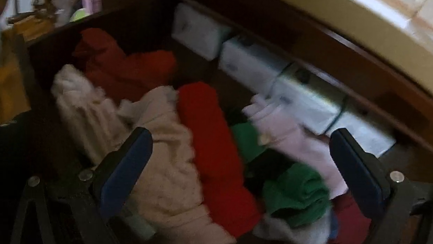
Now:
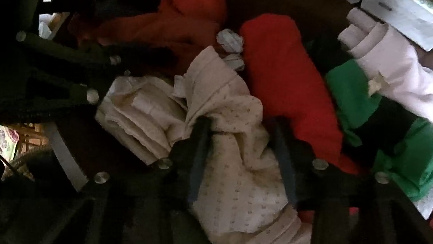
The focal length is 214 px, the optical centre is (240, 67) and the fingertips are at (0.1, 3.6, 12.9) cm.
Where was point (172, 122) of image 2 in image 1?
[122, 129]
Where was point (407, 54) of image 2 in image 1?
[292, 123]
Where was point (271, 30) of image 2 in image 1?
[200, 92]
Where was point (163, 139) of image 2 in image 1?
[111, 139]
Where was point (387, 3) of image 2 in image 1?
[287, 97]
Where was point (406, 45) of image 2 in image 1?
[292, 117]
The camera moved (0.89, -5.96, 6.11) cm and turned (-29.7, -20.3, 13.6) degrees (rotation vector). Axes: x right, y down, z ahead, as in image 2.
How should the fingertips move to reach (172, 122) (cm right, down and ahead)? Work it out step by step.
In image 1: (122, 129)
Lens distortion: too large to triangulate
Depth by eye ≈ 13.4 cm
Right of the camera ≈ -4.5 cm
Down from the camera ≈ 3.6 cm
From the fingertips = (right, down, depth) − fingertips = (-4.5, 3.6, 13.4) − (0.1, 3.6, 12.9) = (-4.6, 0.0, 0.5) cm
Would the fingertips close on that exact spot? maybe
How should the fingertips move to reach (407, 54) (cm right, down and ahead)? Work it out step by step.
In image 1: (292, 123)
Lens distortion: too large to triangulate
Depth by eye ≈ 11.2 cm
Right of the camera ≈ 11.3 cm
Down from the camera ≈ -0.9 cm
From the fingertips = (right, down, depth) − fingertips = (11.3, -0.9, 11.2) − (0.1, 3.6, 12.9) = (11.2, -4.5, -1.7) cm
Would the fingertips close on that exact spot? no
